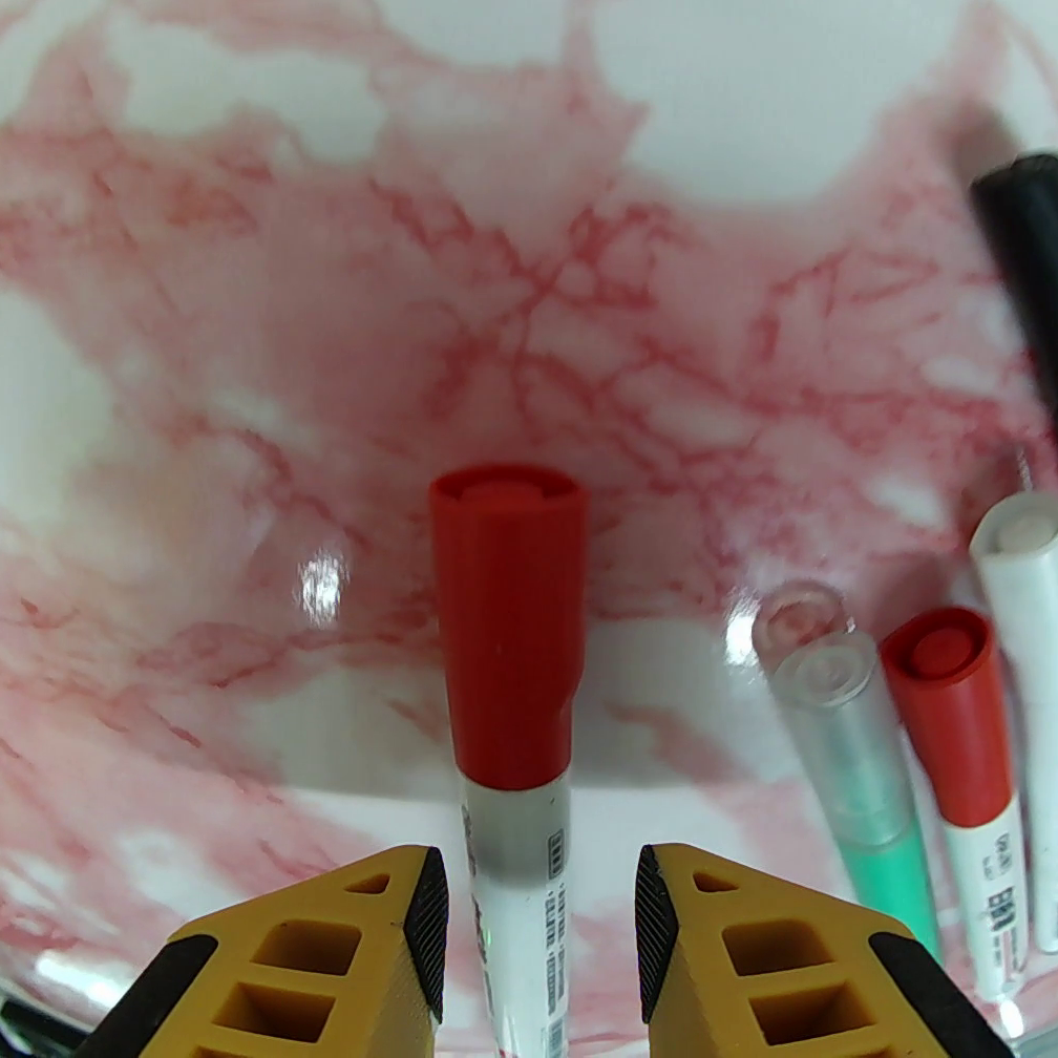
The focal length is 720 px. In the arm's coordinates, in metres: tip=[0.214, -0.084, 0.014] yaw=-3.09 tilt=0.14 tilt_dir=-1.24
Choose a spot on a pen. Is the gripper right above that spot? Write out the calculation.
Pen: at (1032, 216)
Going straight down, the gripper lands at: (501, 851)
Error right in the picture: about 0.063 m
Error up in the picture: about 0.090 m
Picture right, in the arm's axes = (cos(yaw), sin(yaw)) = (cos(-3.09), sin(-3.09)) = (-0.999, -0.052)
Picture up, in the arm's axes = (-sin(yaw), cos(yaw)) = (0.052, -0.999)
Move = error right * picture right + error up * picture up = 0.063 * (-0.999, -0.052) + 0.090 * (0.052, -0.999) = (-0.058, -0.093) m
Goal = tip + move = (0.214, -0.084) + (-0.058, -0.093) = (0.156, -0.177) m
Distance to move = sqrt((-0.058)^2 + (-0.093)^2) = 0.110 m
Lined up (within 0.02 m)? 0.110 >= 0.02, so no
